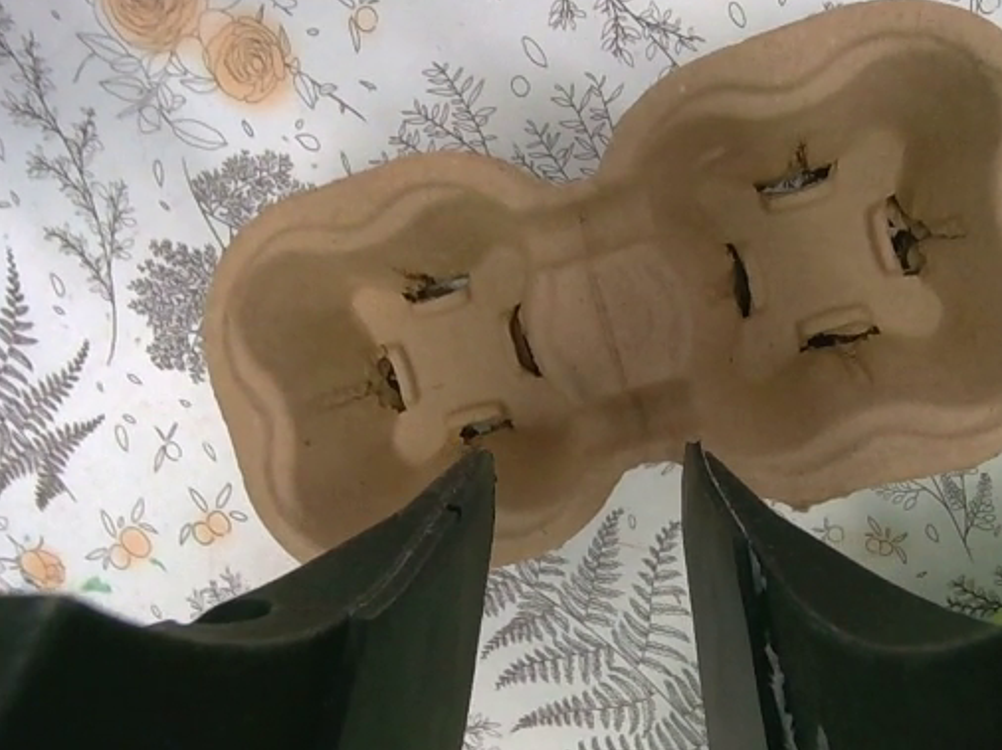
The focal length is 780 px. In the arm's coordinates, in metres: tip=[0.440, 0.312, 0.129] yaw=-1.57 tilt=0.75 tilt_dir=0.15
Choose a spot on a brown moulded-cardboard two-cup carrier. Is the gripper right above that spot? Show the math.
Brown moulded-cardboard two-cup carrier: pixel (820, 270)
Spot straight below the gripper: (612, 423)
Error right in the picture: about 0.053 m
Error up in the picture: about 0.037 m
Picture right, in the arm's axes = (cos(yaw), sin(yaw)) = (cos(-1.57), sin(-1.57)) = (0.001, -1.000)
Picture up, in the arm's axes = (-sin(yaw), cos(yaw)) = (1.000, 0.001)
Move = error right * picture right + error up * picture up = 0.053 * (0.001, -1.000) + 0.037 * (1.000, 0.001) = (0.037, -0.053) m
New position = tip + move = (0.440, 0.312) + (0.037, -0.053) = (0.477, 0.259) m
Distance to move = sqrt(0.037^2 + (-0.053)^2) = 0.065 m
Lined up (within 0.02 m)? 0.065 >= 0.02, so no
